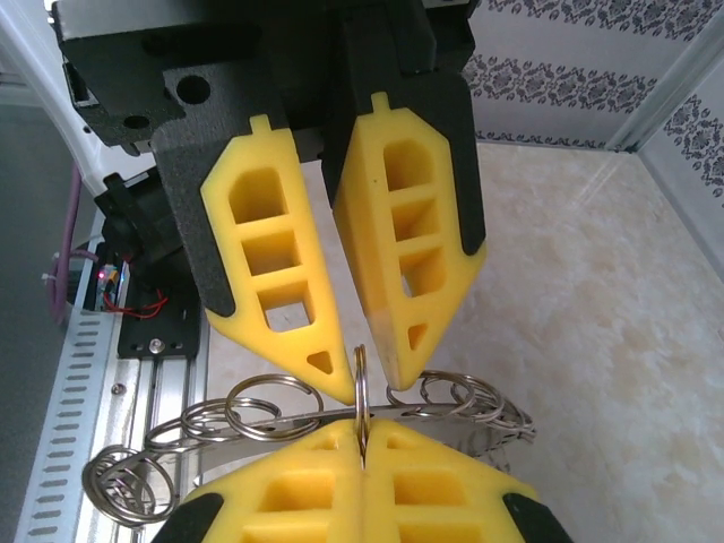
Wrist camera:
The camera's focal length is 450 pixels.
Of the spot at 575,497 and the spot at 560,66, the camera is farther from the spot at 560,66.
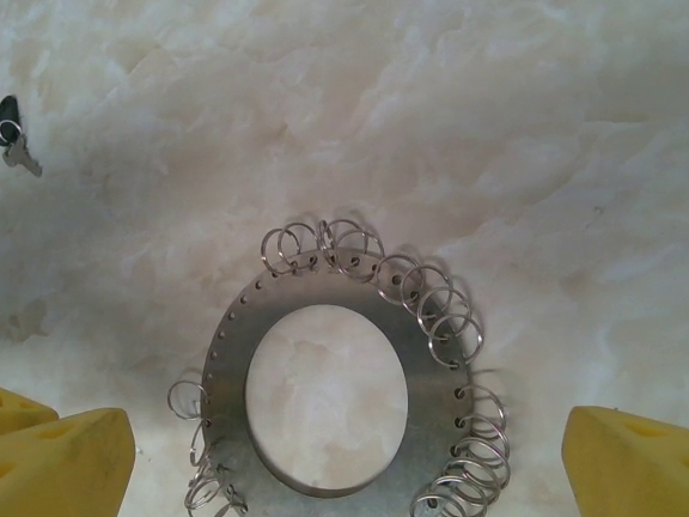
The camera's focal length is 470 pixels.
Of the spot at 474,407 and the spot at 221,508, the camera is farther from the spot at 221,508.
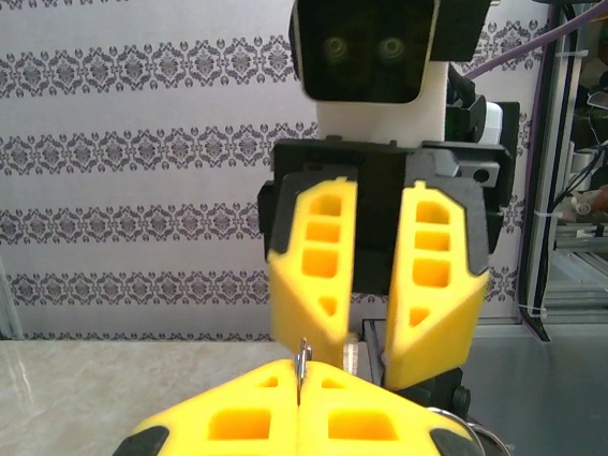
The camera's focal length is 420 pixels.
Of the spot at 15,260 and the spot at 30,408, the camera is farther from the spot at 15,260.
